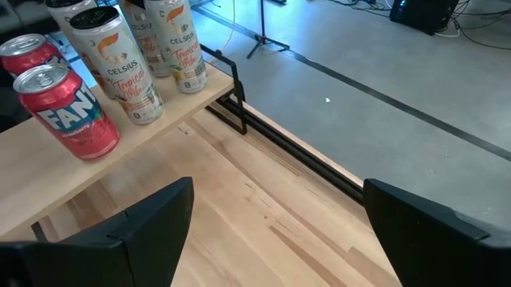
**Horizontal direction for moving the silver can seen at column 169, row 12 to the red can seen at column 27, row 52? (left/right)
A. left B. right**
A

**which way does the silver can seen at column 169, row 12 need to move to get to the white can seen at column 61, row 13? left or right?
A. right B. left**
B

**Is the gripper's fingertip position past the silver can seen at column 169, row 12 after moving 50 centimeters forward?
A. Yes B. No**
A

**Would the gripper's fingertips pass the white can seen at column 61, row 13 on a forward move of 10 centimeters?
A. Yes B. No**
B

